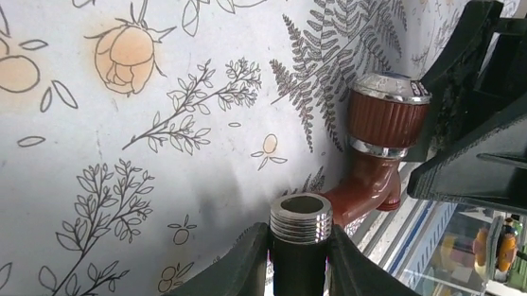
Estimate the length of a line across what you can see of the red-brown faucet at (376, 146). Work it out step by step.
True size ≈ 7.2 cm
Edge pixels: (355, 219), (397, 75)
Apparent size = √((397 - 355)² + (219 - 75)²) = 150 px
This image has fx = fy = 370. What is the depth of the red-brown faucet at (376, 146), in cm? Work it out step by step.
Distance from the camera = focal length · true size / apparent size = 370 · 7.2 / 150 = 17.8 cm
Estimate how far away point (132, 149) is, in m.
0.104
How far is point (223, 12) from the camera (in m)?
0.121
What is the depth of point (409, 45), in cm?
24.7
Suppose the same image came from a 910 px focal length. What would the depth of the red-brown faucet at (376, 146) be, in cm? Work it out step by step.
Distance from the camera = focal length · true size / apparent size = 910 · 7.2 / 150 = 43.7 cm
